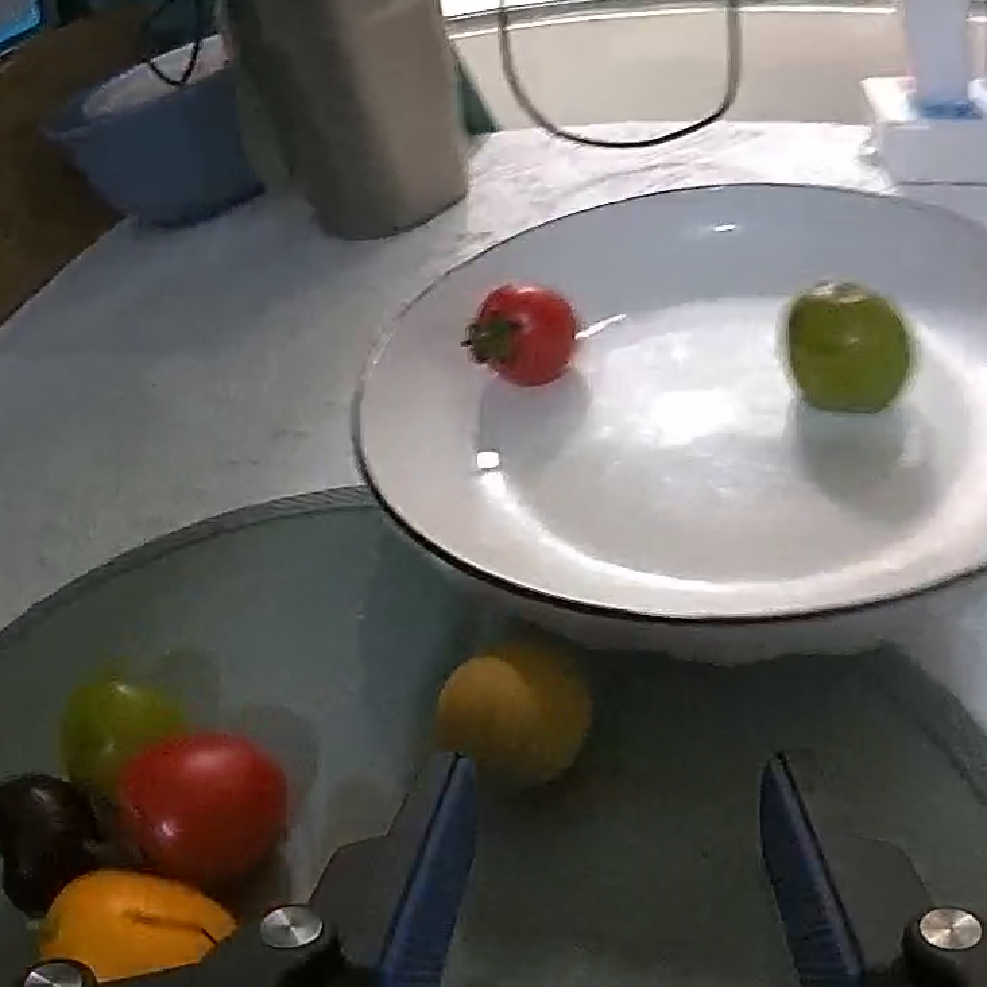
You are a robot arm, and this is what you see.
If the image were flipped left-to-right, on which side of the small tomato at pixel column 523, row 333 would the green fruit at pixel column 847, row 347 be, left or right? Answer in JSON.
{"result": "left"}
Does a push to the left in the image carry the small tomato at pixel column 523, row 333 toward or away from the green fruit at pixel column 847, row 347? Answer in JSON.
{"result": "away from"}
